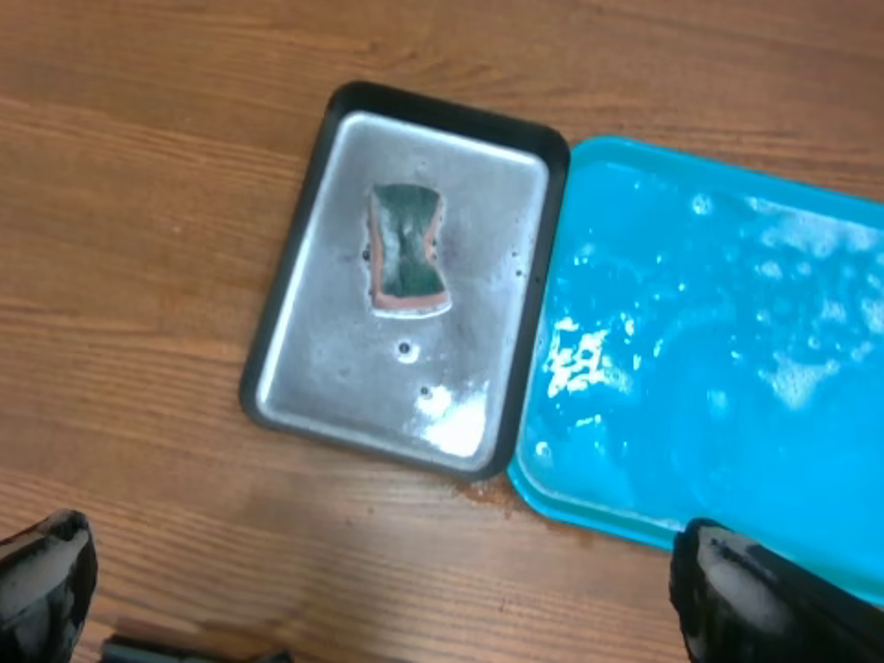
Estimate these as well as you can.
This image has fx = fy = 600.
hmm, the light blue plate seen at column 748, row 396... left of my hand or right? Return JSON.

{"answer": "right"}

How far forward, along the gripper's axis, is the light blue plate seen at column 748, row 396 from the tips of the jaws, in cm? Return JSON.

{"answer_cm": 30.6}

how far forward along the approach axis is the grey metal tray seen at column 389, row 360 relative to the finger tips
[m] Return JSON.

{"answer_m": 0.309}

